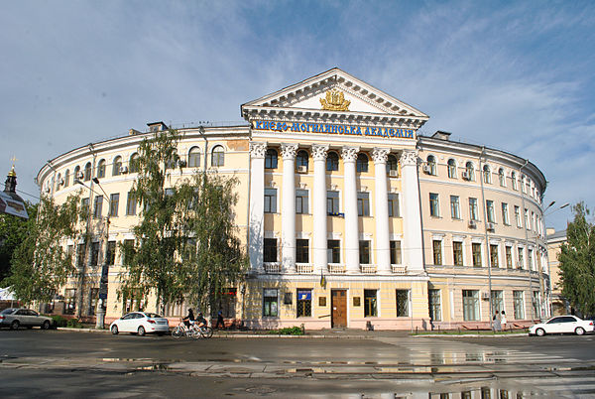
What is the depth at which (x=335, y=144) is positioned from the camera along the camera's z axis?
119 ft

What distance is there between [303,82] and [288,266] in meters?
15.1

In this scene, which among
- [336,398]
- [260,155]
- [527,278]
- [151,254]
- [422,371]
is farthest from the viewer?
[527,278]

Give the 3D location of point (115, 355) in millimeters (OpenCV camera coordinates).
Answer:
(-6627, 5688, 15766)

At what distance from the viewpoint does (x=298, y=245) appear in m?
34.8

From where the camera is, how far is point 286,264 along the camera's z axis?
3353 centimetres

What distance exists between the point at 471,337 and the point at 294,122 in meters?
20.8

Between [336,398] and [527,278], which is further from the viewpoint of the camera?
[527,278]

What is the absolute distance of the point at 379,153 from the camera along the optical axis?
1446 inches

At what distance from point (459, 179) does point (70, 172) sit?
37.7 metres

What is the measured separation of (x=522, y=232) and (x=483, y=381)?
119ft

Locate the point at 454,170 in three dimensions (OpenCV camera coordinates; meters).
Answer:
(14.55, -2.71, 40.06)

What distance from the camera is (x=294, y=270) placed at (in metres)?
33.4

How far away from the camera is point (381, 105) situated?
122 feet

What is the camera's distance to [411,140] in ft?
122

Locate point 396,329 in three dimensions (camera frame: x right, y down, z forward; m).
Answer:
(7.61, 9.98, 33.38)

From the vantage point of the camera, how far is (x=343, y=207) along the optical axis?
3594 cm

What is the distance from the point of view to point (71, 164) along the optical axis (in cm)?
4316

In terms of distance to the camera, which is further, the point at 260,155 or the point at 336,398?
the point at 260,155

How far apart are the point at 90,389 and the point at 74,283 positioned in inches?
1317

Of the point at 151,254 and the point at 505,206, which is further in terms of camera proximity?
the point at 505,206

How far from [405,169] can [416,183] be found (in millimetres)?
1556

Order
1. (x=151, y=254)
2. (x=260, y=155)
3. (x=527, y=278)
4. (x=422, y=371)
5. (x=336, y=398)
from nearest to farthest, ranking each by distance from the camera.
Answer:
(x=336, y=398) < (x=422, y=371) < (x=151, y=254) < (x=260, y=155) < (x=527, y=278)
